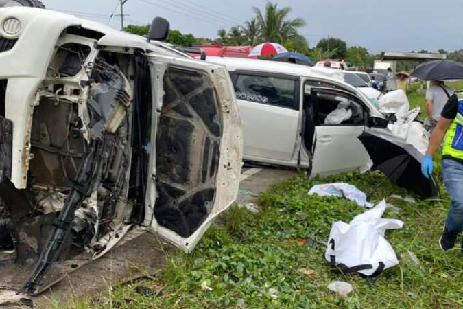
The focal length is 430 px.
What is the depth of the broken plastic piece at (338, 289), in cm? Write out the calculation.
Edge pixels: (328, 283), (352, 291)
Actual span ≈ 18.6 cm
Apparent span = √((352 − 328)² + (291 − 283)²) = 25 px
Depth = focal length × actual span ÷ apparent span = 430 × 18.6 ÷ 25 = 319.9 cm
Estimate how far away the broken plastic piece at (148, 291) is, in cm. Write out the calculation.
Edge pixels: (134, 288), (162, 295)
Actual span ≈ 20.5 cm
Apparent span = √((162 − 134)² + (295 − 288)²) = 29 px
Depth = focal length × actual span ÷ apparent span = 430 × 20.5 ÷ 29 = 304.0 cm
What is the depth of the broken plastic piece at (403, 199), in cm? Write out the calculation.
Edge pixels: (390, 195), (417, 201)
Actual span ≈ 34.4 cm
Apparent span = √((417 − 390)² + (201 − 195)²) = 28 px
Depth = focal length × actual span ÷ apparent span = 430 × 34.4 ÷ 28 = 528.3 cm
